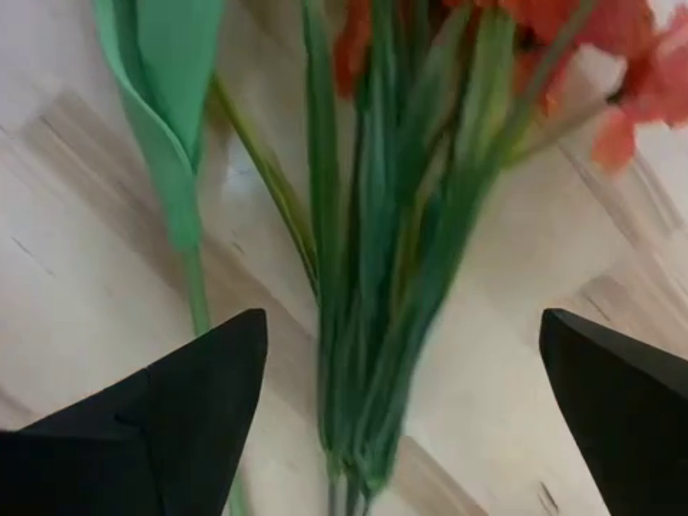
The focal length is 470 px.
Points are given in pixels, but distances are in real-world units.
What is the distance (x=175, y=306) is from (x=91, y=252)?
0.025 m

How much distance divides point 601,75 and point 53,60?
5.31 inches

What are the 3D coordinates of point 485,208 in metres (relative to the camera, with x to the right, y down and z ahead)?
(0.038, -0.013, 0.122)

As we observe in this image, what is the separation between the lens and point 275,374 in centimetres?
13.3

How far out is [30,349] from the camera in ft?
0.429

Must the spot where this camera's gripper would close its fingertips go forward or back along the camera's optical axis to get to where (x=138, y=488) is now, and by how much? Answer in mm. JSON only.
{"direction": "back", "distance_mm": 51}

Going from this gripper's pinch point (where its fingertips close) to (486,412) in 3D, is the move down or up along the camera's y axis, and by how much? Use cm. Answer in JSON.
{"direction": "down", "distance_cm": 2.9}

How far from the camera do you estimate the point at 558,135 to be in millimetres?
117

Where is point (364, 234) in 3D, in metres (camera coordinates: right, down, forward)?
(0.005, -0.006, 0.108)

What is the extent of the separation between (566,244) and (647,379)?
6.1cm

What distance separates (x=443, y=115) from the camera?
0.324ft

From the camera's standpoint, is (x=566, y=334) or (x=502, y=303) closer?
(x=566, y=334)

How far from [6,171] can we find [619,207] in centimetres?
16.0

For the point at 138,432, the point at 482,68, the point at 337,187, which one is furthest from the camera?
the point at 337,187

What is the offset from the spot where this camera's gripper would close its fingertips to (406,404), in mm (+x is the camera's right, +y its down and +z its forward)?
(0, 22, 15)

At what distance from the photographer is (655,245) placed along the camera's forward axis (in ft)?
0.408

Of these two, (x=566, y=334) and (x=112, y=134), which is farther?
(x=112, y=134)

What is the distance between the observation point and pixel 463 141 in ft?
0.313

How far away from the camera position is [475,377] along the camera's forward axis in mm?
134

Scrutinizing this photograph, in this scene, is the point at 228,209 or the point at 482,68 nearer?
the point at 482,68

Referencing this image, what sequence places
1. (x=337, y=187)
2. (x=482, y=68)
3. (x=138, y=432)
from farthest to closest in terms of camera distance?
(x=337, y=187) → (x=482, y=68) → (x=138, y=432)

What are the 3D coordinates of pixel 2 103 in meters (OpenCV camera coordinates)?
(-0.082, -0.037, 0.115)

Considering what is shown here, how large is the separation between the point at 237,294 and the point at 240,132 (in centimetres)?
4.3

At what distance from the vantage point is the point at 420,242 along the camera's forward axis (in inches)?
4.20

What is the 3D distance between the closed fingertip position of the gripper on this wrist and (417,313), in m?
0.004

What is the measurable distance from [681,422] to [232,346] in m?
0.072

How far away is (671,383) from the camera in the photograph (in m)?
0.066
